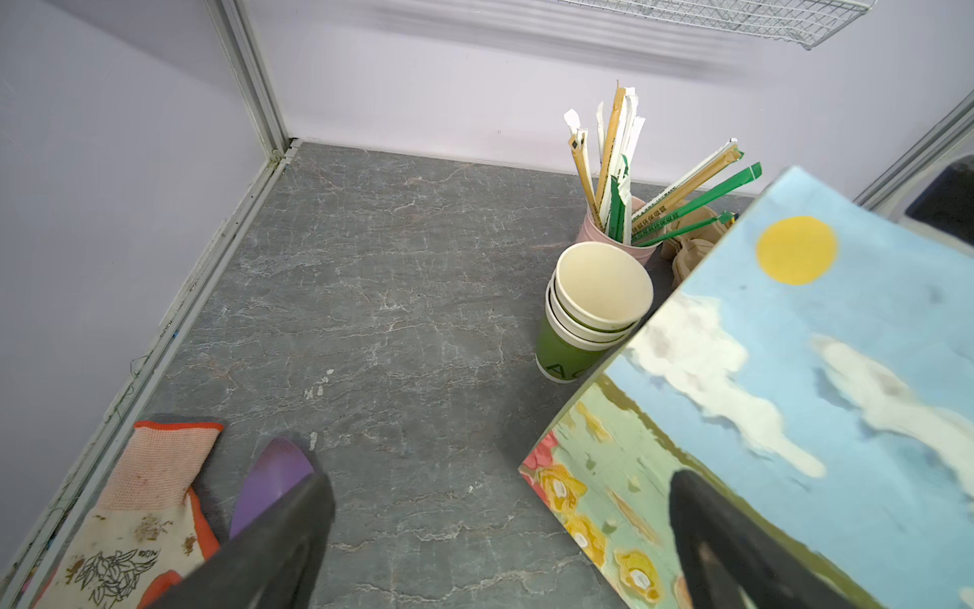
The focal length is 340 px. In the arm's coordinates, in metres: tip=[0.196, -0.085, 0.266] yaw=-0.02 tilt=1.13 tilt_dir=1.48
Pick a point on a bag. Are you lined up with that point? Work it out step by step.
Bag: pixel (790, 395)
Spot straight below the gripper: (447, 557)
Gap right in the picture ≈ 0.149 m
Gap up in the picture ≈ 0.048 m
Picture right, in the arm's axes = (cos(yaw), sin(yaw)) = (cos(-0.02), sin(-0.02)) = (1.000, -0.020)
Picture up, in the arm's axes = (-sin(yaw), cos(yaw)) = (0.020, 1.000)
Move = gap right × picture right + gap up × picture up = 0.149 × (1.000, -0.020) + 0.048 × (0.020, 1.000) = (0.150, 0.045) m
Target = tip + move = (0.196, -0.085) + (0.150, 0.045) = (0.346, -0.040) m
Distance to move = √(0.150² + 0.045²) = 0.157 m
Lined up (within 0.02 m)? 0.157 ≥ 0.02, so no
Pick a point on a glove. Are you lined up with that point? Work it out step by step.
Glove: pixel (142, 501)
Spot straight below the gripper: (447, 557)
Gap right in the picture ≈ -0.253 m
Gap up in the picture ≈ 0.036 m
Picture right, in the arm's axes = (cos(yaw), sin(yaw)) = (cos(-0.02), sin(-0.02)) = (1.000, -0.020)
Picture up, in the arm's axes = (-sin(yaw), cos(yaw)) = (0.020, 1.000)
Move = gap right × picture right + gap up × picture up = -0.253 × (1.000, -0.020) + 0.036 × (0.020, 1.000) = (-0.252, 0.041) m
Target = tip + move = (0.196, -0.085) + (-0.252, 0.041) = (-0.056, -0.044) m
Distance to move = √((-0.252)² + 0.041²) = 0.255 m
Lined up (within 0.02 m)? 0.255 ≥ 0.02, so no
